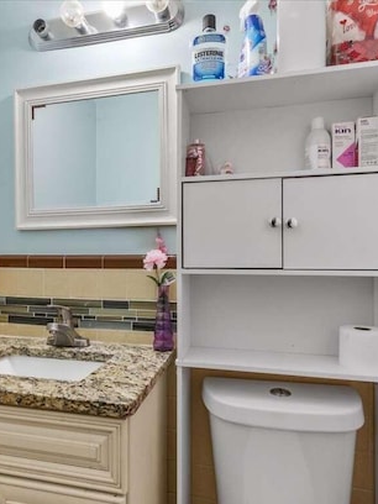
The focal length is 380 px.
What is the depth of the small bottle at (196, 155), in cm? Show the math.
Edges: (196, 139), (196, 176)
Physical span ≈ 11.4 cm
Apparent span = 176 − 139 = 37 px
Depth = focal length × physical span / apparent span = 380 × 11.4 / 37 = 117.1 cm
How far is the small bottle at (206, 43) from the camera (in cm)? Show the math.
Edges: (208, 13), (208, 80)
Physical span ≈ 19.4 cm
Apparent span = 80 − 13 = 67 px
Depth = focal length × physical span / apparent span = 380 × 19.4 / 67 = 110.0 cm
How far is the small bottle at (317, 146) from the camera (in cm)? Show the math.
Edges: (317, 116), (317, 169)
Physical span ≈ 15.2 cm
Apparent span = 169 − 116 = 53 px
Depth = focal length × physical span / apparent span = 380 × 15.2 / 53 = 109.0 cm
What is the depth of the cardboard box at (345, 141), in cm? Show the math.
Edges: (343, 122), (345, 168)
Physical span ≈ 13.2 cm
Apparent span = √((345 − 343)² + (168 − 122)²) = 46 px
Depth = focal length × physical span / apparent span = 380 × 13.2 / 46 = 109.0 cm
